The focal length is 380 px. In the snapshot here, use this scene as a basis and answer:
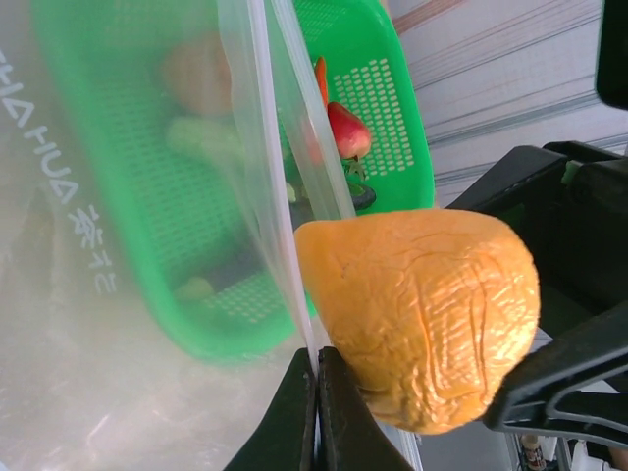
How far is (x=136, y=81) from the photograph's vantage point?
30.8 cm

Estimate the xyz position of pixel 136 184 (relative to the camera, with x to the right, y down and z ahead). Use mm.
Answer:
(-136, -38, 299)

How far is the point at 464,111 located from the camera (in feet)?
2.245

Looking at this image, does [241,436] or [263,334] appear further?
[241,436]

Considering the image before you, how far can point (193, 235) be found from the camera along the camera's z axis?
33.0cm

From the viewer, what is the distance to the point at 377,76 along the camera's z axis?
45.6cm

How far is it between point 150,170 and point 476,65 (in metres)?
0.585

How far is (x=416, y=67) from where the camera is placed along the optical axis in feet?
2.330

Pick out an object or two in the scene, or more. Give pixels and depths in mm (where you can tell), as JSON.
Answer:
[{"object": "orange pepper", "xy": [422, 314], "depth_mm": 85}, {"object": "green basket", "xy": [388, 88], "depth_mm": 455}, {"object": "clear zip-top bag", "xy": [119, 295]}, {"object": "red apple", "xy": [345, 130], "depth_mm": 438}]

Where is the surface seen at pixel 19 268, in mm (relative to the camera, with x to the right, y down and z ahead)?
(-185, 22, 240)

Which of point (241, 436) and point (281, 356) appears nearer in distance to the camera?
point (241, 436)

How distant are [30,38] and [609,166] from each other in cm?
33.7

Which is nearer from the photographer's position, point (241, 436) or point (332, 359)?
point (332, 359)

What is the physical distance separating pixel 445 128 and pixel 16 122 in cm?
65.9

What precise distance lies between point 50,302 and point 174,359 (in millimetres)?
101

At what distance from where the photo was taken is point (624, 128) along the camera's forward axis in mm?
557

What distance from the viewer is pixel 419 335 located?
8.5cm

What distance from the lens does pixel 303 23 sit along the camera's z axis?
39.0 centimetres
